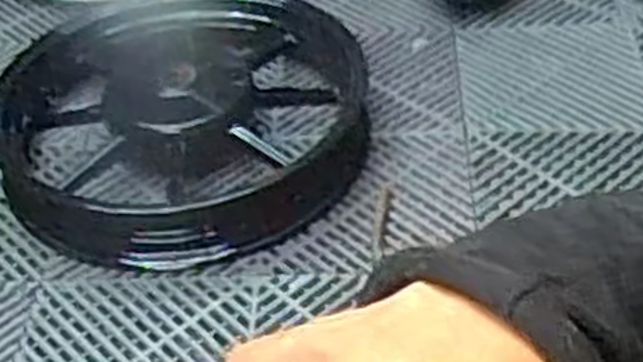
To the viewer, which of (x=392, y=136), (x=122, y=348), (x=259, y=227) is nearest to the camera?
(x=122, y=348)

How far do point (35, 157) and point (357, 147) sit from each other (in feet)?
1.021

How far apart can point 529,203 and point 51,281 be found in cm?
43.7

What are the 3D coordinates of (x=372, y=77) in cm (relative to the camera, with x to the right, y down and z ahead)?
(5.3, -10.8, 107.4)

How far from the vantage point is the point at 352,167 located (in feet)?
3.197

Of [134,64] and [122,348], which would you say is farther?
[134,64]

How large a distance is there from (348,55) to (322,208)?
0.739ft

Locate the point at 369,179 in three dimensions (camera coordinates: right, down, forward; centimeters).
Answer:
(4.5, -0.1, 96.5)

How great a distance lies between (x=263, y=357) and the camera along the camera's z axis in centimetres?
26.2

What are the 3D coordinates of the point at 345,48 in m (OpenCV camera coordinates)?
(0.026, -0.141, 1.092)

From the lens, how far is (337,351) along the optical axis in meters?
0.256

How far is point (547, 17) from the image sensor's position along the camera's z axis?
1.150 m

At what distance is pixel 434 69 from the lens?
3.569ft

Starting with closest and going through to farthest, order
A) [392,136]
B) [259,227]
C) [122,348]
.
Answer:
[122,348] < [259,227] < [392,136]

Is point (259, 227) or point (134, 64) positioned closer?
point (259, 227)

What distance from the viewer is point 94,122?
3.298ft

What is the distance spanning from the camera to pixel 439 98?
3.442ft

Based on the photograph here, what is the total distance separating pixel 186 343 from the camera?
83.3cm

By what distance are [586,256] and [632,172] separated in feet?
2.320

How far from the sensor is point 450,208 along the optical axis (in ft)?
3.101

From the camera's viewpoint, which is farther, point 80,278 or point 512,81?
point 512,81

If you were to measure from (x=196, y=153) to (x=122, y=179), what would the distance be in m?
0.082

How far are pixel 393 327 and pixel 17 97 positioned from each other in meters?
0.800
